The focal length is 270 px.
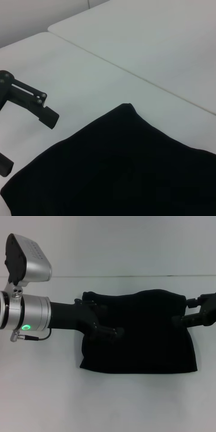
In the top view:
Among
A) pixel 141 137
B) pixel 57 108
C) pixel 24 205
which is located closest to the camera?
pixel 24 205

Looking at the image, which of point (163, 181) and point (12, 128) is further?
point (12, 128)

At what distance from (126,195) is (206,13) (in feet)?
1.894

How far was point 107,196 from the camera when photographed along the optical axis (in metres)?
0.327

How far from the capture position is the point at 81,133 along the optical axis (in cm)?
41.2

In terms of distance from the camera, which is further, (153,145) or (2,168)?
(153,145)

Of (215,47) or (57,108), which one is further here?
(215,47)

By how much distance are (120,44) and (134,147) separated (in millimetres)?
335

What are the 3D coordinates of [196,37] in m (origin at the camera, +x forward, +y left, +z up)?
(0.626, -0.199, 0.159)

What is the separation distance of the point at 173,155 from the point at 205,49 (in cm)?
31.0

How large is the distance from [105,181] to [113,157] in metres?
0.039

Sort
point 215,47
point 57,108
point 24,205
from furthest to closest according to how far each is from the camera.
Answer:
point 215,47 > point 57,108 > point 24,205

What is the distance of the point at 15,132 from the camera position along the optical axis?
1.457 ft

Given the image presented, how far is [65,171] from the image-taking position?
359 mm

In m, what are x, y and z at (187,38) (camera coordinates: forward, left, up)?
(0.628, -0.181, 0.158)

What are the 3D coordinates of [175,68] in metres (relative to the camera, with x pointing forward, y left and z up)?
(0.538, -0.131, 0.077)

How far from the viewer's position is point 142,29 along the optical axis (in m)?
0.697

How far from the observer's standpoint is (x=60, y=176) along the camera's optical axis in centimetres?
35.2

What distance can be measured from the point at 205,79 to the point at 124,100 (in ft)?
0.501

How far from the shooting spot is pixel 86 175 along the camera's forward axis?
0.352m

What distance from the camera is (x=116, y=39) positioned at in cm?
67.2

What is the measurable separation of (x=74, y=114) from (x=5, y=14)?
17.56 inches

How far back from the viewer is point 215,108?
0.436 m
